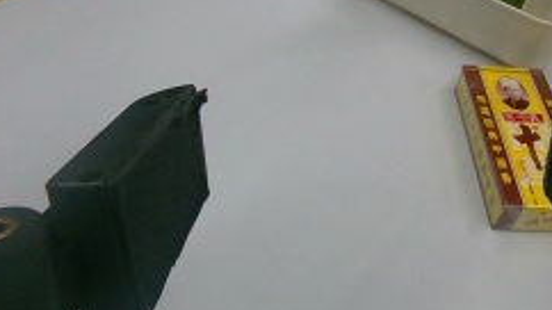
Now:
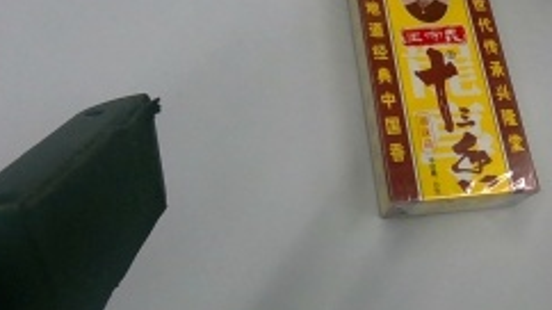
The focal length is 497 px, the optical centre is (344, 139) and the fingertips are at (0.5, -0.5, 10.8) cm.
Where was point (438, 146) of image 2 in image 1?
[532, 177]
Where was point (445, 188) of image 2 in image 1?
[541, 201]
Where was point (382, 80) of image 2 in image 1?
[491, 138]
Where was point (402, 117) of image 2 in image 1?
[507, 159]
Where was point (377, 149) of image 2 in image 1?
[490, 179]
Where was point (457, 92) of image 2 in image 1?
[542, 149]
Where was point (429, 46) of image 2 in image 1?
[521, 123]
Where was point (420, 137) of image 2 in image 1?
[521, 171]
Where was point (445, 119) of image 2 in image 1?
[536, 163]
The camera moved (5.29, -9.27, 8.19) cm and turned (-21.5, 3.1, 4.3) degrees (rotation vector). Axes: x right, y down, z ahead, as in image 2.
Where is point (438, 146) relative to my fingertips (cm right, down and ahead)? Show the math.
Match in image 1: (532, 177)
Lens distortion: small
Without the rotation = (532, 177) rotated by (21.5, -3.1, -4.3) degrees = (505, -27)
Shift in y = -27 − 146 = -173 px
Pixels from centre = -27 − 139 = -166 px
Depth = (focal length × move down − pixels from centre × move ahead) / shift = (497 × (-9.27) − (-166) × 8.19) / (-173) = (-4607.19 − (-1359.54)) / (-173) = -3247.65 / (-173) = 18.8 cm
Right of the camera = (x − centre x) × depth / focal length = (438 − 344) × 18.8 / 497 = 3.6 cm
Down from the camera = (y − centre y) × depth / focal length = (146 − 139) × 18.8 / 497 = 0.3 cm
Offset = (right, down, depth) − fingertips = (3.6, 0.3, 18.8) − (0.5, -0.5, 10.8) = (3.1, 0.8, 8.0) cm
Would closing now pinch that exact spot? no
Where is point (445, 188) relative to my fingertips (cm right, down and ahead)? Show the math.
Match in image 1: (541, 201)
Lens distortion: small
Without the rotation = (541, 201) rotated by (21.5, -3.1, -4.3) degrees = (513, -2)
Shift in y = -2 − 188 = -190 px
Pixels from centre = -2 − 139 = -141 px
Depth = (focal length × move down − pixels from centre × move ahead) / shift = (497 × (-9.27) − (-141) × 8.19) / (-190) = (-4607.19 − (-1154.79)) / (-190) = -3452.4 / (-190) = 18.2 cm
Right of the camera = (x − centre x) × depth / focal length = (445 − 344) × 18.2 / 497 = 3.7 cm
Down from the camera = (y − centre y) × depth / focal length = (188 − 139) × 18.2 / 497 = 1.8 cm
Offset = (right, down, depth) − fingertips = (3.7, 1.8, 18.2) − (0.5, -0.5, 10.8) = (3.2, 2.3, 7.4) cm
Would closing now pinch that exact spot? no
